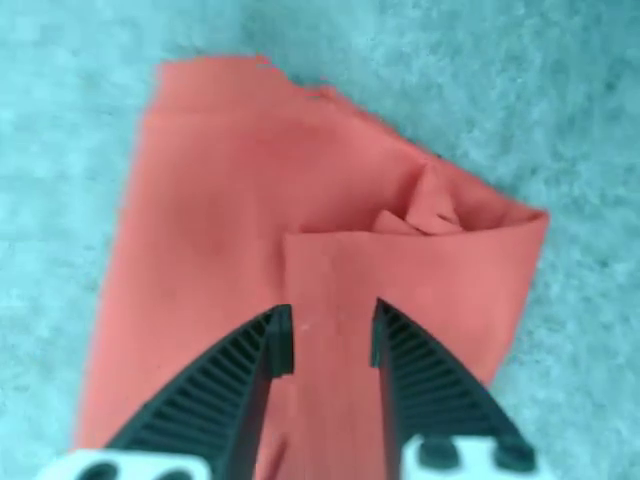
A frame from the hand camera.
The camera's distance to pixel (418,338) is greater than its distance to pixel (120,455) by 0.038 m.
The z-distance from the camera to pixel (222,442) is 0.083 m.
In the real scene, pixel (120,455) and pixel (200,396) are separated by 0.020 m, point to point.
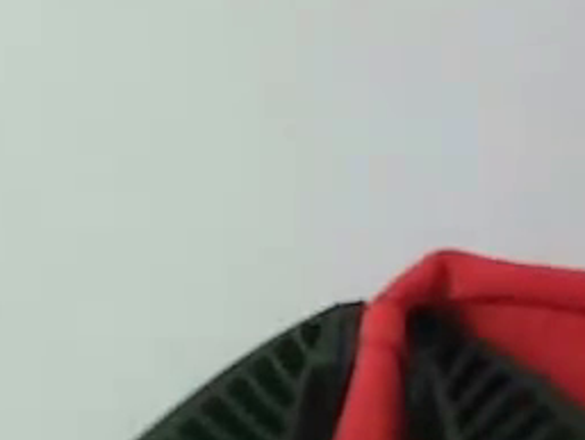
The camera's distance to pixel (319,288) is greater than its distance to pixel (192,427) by 0.395 m.
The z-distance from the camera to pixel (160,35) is 0.467 m.
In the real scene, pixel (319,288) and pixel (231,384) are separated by 0.389 m, point to point.
